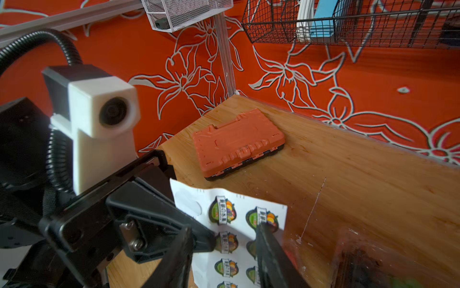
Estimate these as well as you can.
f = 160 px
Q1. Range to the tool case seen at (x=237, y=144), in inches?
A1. 19.5 inches.

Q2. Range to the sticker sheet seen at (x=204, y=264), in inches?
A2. 4.7 inches.

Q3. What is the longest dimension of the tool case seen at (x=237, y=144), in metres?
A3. 0.264 metres.

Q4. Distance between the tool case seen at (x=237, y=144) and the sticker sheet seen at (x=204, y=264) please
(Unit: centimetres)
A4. 38.5 centimetres.

